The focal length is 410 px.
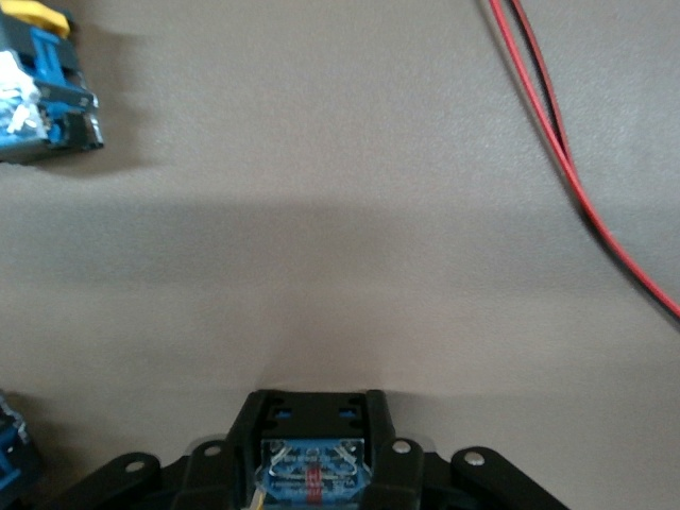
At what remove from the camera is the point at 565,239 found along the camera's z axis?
0.14 m

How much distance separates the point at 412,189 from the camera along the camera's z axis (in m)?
0.14

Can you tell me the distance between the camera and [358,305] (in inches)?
5.81

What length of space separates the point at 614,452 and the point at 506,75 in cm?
14.4

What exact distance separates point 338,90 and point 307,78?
11 mm

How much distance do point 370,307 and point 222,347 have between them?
0.06 m

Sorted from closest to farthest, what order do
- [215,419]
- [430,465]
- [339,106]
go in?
1. [430,465]
2. [339,106]
3. [215,419]

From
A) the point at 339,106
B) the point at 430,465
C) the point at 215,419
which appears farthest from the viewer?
the point at 215,419

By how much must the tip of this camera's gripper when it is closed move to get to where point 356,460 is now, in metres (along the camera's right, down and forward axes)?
(0.015, 0.002, -0.032)

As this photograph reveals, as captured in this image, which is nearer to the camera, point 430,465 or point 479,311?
point 430,465

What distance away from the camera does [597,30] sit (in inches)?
5.10

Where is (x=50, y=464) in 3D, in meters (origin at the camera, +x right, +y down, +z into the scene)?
(-0.117, 0.082, 0.163)

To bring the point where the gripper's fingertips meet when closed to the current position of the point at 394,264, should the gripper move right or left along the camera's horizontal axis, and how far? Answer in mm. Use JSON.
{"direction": "right", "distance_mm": 28}

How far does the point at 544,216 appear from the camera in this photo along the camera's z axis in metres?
0.14

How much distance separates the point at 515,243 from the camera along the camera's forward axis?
0.467 ft

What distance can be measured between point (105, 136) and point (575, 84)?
15.7cm

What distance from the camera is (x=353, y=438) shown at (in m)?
0.13

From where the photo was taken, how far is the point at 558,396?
152 millimetres

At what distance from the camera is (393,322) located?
0.487 ft

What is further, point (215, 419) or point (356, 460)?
point (215, 419)

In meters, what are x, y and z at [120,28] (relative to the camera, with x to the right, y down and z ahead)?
(-0.073, -0.076, 0.133)

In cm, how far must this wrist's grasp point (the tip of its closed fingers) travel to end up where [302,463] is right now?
3.4

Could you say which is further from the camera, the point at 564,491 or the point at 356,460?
the point at 564,491

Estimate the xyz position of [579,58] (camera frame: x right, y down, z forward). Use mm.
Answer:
(76, -65, 131)

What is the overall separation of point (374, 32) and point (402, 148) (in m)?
0.04

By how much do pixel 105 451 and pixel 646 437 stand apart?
0.21 m

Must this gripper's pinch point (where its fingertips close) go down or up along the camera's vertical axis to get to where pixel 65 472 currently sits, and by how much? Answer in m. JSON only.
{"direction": "down", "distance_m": 0.023}
